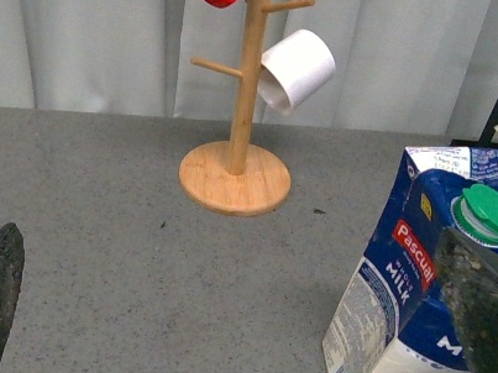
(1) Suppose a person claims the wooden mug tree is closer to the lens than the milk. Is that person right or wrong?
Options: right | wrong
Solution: wrong
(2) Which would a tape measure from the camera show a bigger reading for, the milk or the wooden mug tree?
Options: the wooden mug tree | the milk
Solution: the wooden mug tree
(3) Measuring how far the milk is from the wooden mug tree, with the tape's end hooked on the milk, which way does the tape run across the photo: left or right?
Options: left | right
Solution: left
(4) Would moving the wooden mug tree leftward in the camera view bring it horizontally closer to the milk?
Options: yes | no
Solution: no
